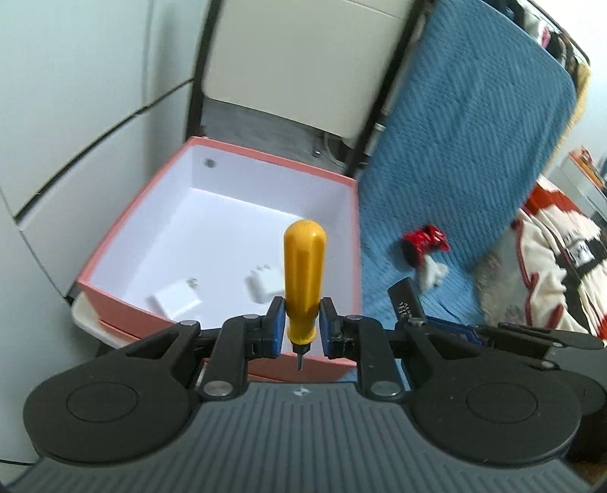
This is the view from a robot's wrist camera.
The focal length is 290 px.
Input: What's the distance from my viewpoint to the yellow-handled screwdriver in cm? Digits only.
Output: 12.3
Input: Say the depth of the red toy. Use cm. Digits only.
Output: 53.3
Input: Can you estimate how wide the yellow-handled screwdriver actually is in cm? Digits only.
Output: 1.7
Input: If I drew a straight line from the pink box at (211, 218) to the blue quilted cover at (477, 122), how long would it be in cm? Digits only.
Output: 52.4
